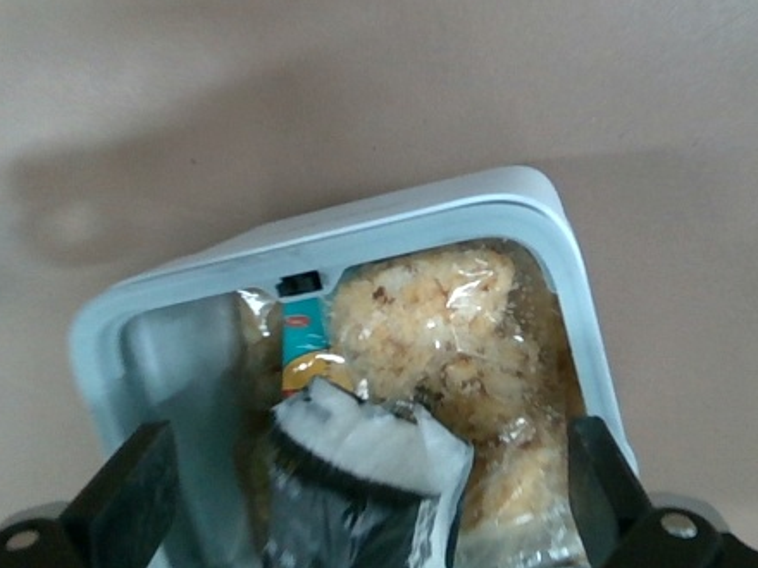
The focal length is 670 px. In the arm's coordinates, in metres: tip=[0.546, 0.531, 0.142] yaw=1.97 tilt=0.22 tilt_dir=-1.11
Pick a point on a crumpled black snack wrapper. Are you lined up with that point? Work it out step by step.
Crumpled black snack wrapper: at (354, 505)
Going straight down, the gripper lands at: (406, 374)
Error right in the image ≈ -0.007 m
Error up in the image ≈ -0.023 m
Image right, in the arm's axes = (cos(yaw), sin(yaw)) = (cos(1.97), sin(1.97)) = (-0.389, 0.921)
Image up, in the arm's axes = (-sin(yaw), cos(yaw)) = (-0.921, -0.389)
Move = error right * image right + error up * image up = -0.007 * (-0.389, 0.921) + (-0.023) * (-0.921, -0.389) = (0.024, 0.002) m
New position = tip + move = (0.546, 0.531) + (0.024, 0.002) = (0.570, 0.533) m
Distance to move = sqrt(0.024^2 + 0.002^2) = 0.024 m
Lined up (within 0.02 m)? 0.024 >= 0.02, so no
